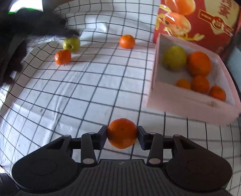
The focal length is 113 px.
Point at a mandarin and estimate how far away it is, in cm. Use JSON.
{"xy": [121, 133], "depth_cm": 12.0}
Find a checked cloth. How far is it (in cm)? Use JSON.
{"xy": [84, 93], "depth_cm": 22.0}
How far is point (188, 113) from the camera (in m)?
0.173
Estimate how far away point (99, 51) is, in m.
0.307
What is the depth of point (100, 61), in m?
0.277
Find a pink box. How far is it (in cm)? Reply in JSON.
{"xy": [194, 104], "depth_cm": 15.1}
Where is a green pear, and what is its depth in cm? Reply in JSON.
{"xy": [174, 58], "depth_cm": 22.0}
